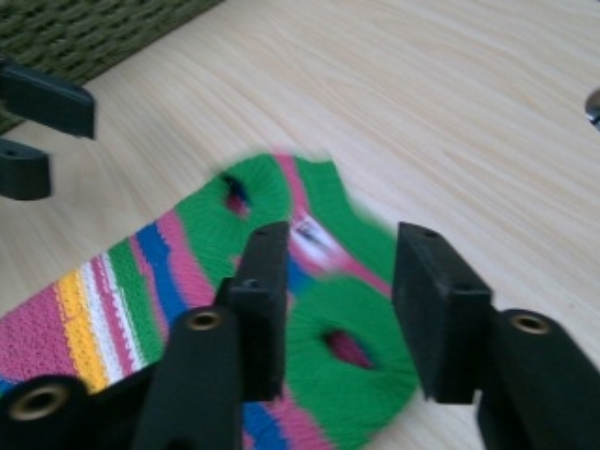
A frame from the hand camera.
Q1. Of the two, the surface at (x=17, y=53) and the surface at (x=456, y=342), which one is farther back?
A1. the surface at (x=17, y=53)

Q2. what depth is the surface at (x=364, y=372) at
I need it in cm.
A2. ~17.7cm

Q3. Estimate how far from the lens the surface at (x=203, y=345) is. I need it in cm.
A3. ~6.3cm

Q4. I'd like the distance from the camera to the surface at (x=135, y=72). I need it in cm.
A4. ~32.3cm

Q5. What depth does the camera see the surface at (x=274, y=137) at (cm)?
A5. ~26.6cm

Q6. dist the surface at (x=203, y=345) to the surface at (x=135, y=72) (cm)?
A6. ~31.7cm

